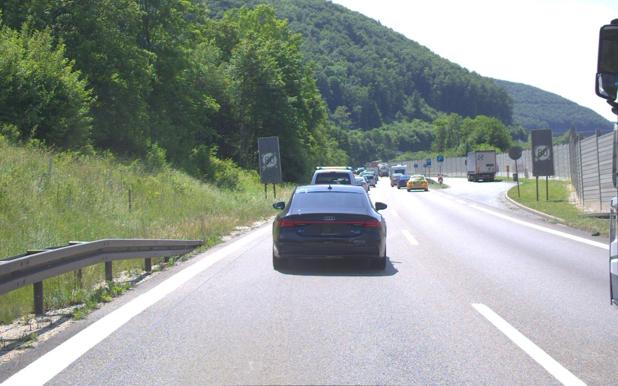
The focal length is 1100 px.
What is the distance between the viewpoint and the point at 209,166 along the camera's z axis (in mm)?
59594

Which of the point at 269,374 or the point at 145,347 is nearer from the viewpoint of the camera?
the point at 269,374

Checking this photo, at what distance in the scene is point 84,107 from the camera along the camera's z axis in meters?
44.1

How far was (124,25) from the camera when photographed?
53.3 metres

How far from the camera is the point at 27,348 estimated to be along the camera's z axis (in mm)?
9787

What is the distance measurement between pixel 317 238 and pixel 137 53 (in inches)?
1418

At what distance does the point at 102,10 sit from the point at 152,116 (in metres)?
5.81

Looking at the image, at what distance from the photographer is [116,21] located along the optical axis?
53.9 meters

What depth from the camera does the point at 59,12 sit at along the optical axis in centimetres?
5106

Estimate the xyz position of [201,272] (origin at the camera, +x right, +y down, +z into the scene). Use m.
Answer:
(-1.69, 1.33, 17.67)

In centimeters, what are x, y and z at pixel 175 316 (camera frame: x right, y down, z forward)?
(-145, 139, 1210)

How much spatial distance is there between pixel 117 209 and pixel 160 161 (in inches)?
780

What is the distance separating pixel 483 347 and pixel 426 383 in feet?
6.44

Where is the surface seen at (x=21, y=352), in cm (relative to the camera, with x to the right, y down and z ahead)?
(-249, 142, 962)

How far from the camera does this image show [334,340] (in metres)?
10.3

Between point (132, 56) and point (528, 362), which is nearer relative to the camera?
point (528, 362)

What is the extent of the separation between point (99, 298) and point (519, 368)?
6.29 metres

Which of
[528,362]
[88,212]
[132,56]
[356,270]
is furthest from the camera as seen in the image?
[132,56]

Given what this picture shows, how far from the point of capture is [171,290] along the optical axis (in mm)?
14925

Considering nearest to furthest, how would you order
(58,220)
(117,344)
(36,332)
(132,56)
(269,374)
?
(269,374) → (117,344) → (36,332) → (58,220) → (132,56)

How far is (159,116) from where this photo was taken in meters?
54.1

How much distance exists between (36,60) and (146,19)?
1109 cm
